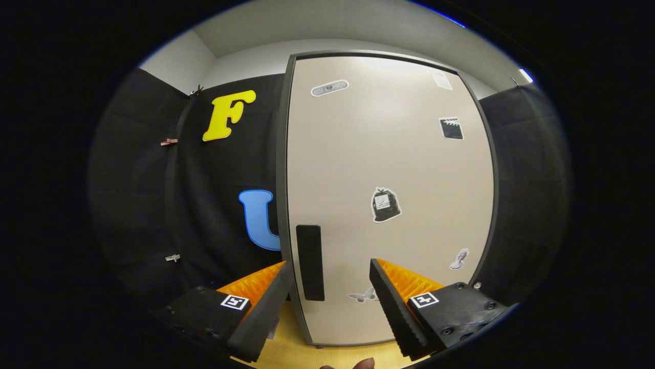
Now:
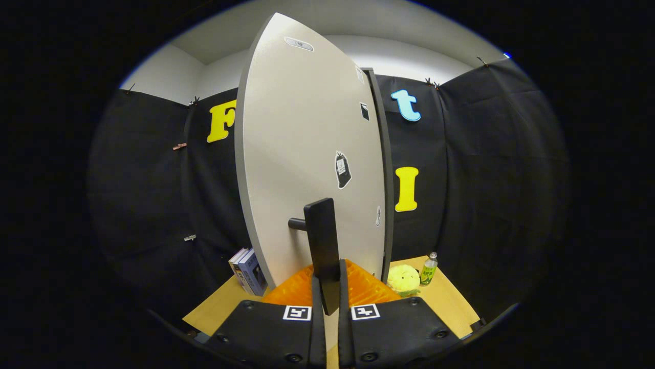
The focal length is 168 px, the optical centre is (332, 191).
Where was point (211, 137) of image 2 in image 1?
[208, 134]
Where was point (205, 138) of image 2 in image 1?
[201, 135]
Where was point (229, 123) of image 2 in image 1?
[234, 119]
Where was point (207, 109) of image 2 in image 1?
[209, 100]
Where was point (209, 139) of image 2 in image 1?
[205, 137]
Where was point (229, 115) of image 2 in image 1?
[235, 109]
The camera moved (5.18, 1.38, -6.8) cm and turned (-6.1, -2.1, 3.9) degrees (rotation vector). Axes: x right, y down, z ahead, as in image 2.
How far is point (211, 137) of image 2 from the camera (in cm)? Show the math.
Same point in image 1: (208, 134)
Lens distortion: too large to triangulate
Depth: about 25.2 cm
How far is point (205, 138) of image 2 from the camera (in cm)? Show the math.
Same point in image 1: (201, 135)
Lens distortion: too large to triangulate
Depth: about 25.3 cm
